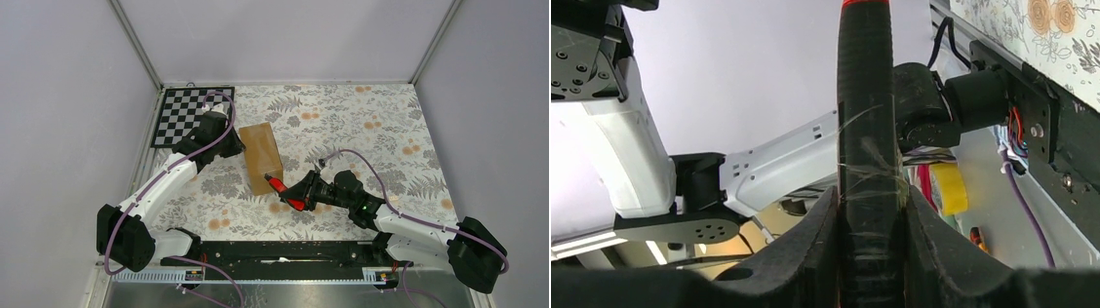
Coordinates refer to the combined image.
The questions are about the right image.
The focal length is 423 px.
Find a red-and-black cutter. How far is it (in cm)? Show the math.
Pixel: (865, 99)
Edge pixels: (837, 154), (898, 153)
Size in the image = sqrt((898 - 837)**2 + (154 - 153)**2) = 61 px
Actual size ~ 1.7 cm
Distance from the camera = focal length * actual size / size in the image = 423 * 1.7 / 61 = 11.8 cm
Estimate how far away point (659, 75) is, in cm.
70.4
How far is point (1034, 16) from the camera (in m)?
0.38
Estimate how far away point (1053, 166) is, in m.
0.40
